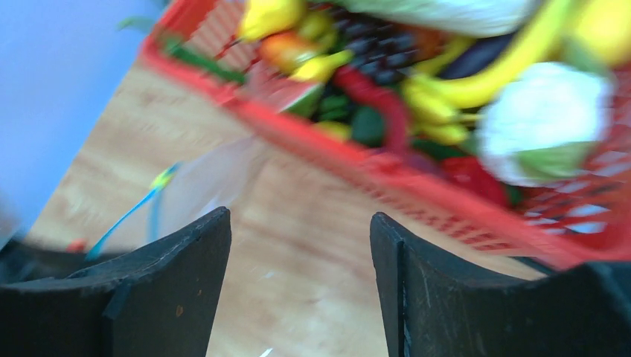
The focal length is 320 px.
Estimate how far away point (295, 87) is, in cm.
34.6
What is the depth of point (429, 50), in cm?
39.1
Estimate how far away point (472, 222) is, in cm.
20.3
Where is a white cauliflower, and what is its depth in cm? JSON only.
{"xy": [543, 112], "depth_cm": 26.7}
